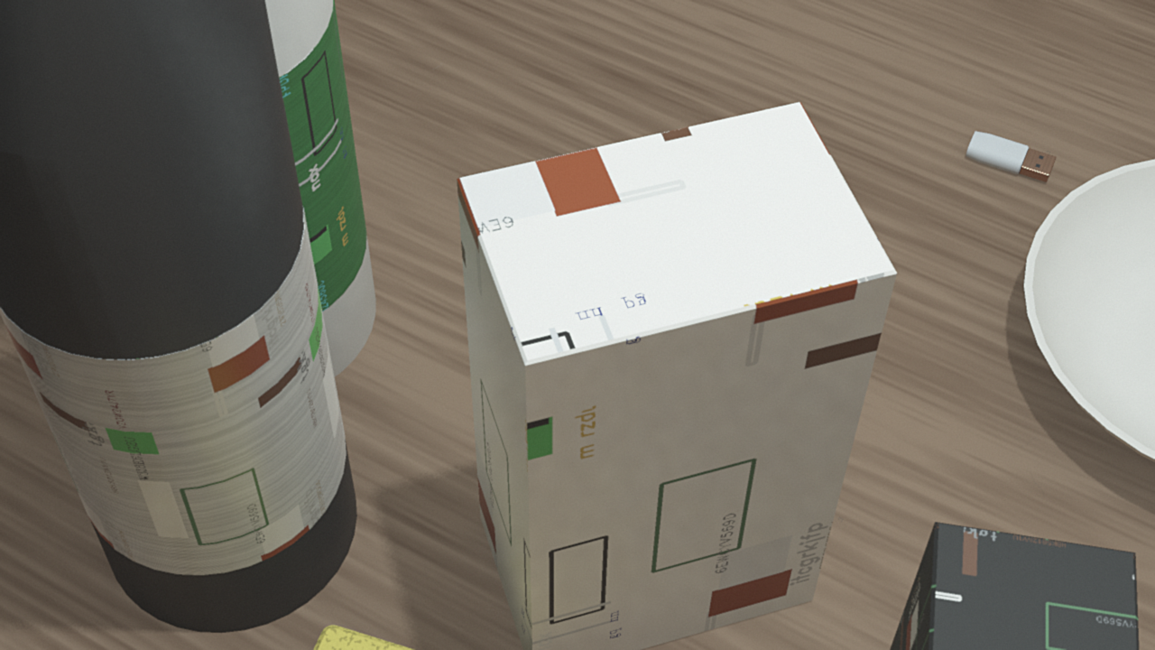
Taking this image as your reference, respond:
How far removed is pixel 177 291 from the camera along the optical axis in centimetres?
41.6

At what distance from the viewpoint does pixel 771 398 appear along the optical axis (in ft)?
1.484

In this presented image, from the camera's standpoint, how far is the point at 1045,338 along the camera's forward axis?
0.598 m

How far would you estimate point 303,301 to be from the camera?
467 mm

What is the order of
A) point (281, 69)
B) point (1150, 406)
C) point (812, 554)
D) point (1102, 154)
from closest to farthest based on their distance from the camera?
point (281, 69), point (812, 554), point (1150, 406), point (1102, 154)

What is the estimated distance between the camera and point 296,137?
1.705 ft

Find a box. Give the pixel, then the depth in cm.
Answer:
(667, 375), 42.7 cm

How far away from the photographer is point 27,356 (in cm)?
45.0

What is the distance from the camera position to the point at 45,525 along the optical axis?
57.9cm

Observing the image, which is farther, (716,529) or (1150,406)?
(1150,406)

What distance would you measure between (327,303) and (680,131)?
18.4cm

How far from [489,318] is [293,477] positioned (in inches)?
3.98

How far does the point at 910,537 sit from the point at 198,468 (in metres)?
0.253

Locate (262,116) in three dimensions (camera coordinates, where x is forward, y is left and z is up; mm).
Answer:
(405, 78, 51)

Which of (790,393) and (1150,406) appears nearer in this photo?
(790,393)

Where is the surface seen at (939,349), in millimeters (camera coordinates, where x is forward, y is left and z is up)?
(631, -139, -10)

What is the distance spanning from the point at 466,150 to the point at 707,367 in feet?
0.941

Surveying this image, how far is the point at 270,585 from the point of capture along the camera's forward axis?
539mm
